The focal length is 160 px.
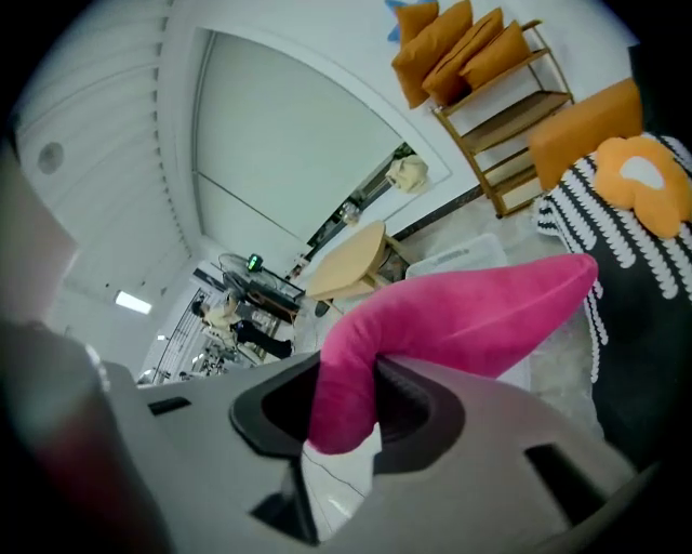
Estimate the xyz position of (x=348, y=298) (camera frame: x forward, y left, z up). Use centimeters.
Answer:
(176.7, -2.0, -27.8)

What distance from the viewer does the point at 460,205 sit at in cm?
106.0

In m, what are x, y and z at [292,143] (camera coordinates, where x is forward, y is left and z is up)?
(1.183, 0.486, 1.156)

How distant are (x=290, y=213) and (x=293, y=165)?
66.3 centimetres

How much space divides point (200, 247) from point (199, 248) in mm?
150

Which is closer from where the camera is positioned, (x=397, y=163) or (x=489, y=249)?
(x=489, y=249)

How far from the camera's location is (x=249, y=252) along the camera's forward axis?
3004mm

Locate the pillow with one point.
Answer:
(476,313)

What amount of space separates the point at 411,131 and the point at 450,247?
803 millimetres

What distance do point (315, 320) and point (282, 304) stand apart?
0.912m

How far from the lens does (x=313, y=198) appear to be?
65.23 inches

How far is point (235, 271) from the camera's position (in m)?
2.285

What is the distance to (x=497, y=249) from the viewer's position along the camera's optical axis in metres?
0.466

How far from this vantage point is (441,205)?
111.6cm

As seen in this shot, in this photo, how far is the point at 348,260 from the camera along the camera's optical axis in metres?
1.076

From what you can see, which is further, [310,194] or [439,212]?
[310,194]

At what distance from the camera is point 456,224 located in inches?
40.94

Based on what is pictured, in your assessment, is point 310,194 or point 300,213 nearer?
point 310,194

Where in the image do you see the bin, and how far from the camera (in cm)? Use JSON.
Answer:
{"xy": [464, 259], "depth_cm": 62.8}
